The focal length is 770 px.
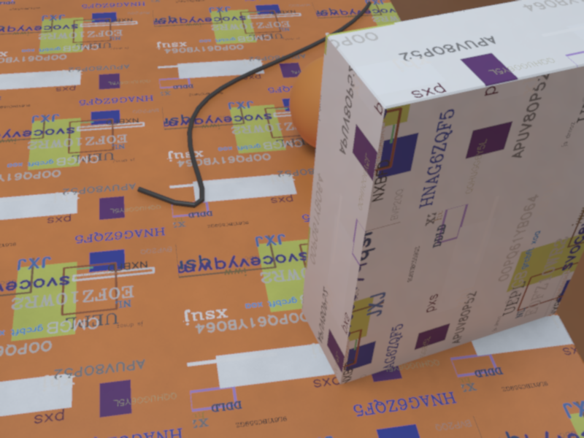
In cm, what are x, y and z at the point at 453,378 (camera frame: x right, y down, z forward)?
(10.4, 10.2, 49.1)

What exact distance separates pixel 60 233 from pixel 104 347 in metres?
0.11

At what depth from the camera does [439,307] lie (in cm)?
46.6

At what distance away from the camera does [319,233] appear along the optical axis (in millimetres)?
452

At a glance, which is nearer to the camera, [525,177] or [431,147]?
[431,147]

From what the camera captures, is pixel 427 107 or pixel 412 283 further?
pixel 412 283

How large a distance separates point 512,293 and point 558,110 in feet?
0.49

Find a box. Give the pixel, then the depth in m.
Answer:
[445,181], 0.384 m

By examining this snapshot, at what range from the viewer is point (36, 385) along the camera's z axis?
0.47 metres

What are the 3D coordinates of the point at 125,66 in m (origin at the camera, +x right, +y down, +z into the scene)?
(-0.158, -0.145, 0.725)

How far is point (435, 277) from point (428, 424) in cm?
9.5

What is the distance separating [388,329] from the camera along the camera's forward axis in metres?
0.46

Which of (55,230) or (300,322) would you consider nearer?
(300,322)

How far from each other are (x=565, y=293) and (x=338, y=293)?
1.33 meters

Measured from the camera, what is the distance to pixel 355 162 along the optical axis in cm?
37.7

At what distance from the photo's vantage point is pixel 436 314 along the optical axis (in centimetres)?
47.0

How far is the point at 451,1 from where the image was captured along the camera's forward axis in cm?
254.4

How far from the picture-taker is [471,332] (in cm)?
50.3
